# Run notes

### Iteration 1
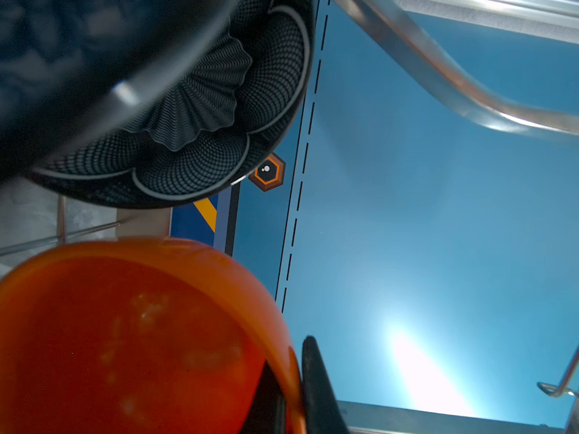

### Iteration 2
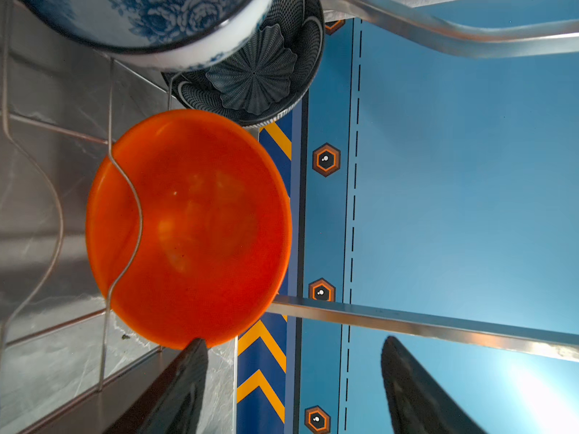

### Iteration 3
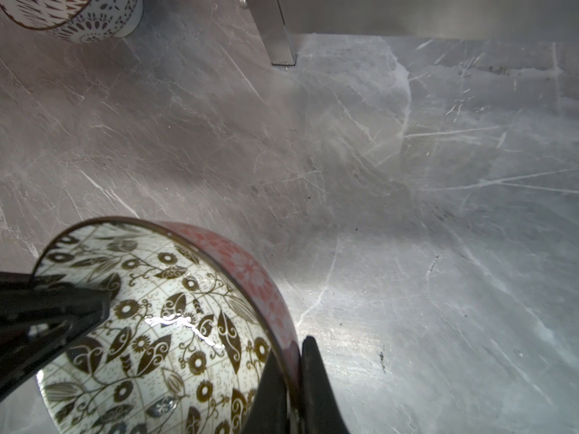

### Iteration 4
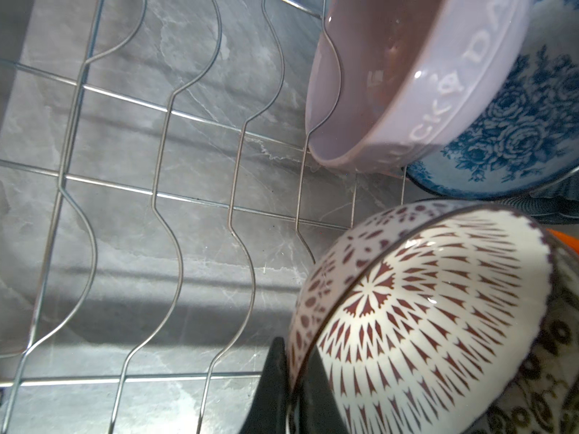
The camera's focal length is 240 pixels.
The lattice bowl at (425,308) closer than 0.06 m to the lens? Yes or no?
no
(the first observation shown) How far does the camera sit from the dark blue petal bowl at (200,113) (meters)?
0.118 m
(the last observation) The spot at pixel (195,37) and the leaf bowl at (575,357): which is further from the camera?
the spot at pixel (195,37)
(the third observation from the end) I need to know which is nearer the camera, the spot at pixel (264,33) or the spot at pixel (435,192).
the spot at pixel (264,33)
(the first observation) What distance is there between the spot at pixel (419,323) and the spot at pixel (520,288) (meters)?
0.139 m
